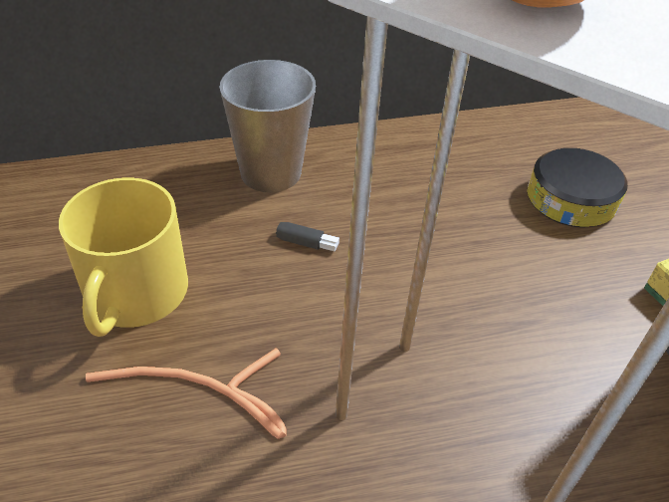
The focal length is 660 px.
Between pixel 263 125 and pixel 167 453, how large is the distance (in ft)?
0.95

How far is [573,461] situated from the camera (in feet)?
1.12

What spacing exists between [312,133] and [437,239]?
20.1 centimetres

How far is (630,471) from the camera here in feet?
1.54

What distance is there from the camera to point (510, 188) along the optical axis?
0.68 meters

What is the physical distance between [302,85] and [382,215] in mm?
147

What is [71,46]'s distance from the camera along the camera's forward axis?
2.520 ft

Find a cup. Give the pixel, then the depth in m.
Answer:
[269,131], 0.596 m

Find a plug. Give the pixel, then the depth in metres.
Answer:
(306, 236), 0.599 metres

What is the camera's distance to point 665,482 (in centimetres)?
46.6

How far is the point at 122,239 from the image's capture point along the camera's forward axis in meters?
0.58

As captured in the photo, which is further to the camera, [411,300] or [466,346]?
[466,346]

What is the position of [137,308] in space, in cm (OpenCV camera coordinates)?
(-15.7, 4.6, 52.2)

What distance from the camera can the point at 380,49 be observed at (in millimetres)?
276

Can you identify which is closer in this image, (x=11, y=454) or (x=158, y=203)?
(x=11, y=454)

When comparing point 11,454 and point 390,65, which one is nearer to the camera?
point 11,454

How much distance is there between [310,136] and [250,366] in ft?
1.01

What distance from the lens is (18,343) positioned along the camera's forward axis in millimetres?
520

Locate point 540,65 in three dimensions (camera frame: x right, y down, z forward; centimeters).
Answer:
(6.8, -6.2, 22.7)
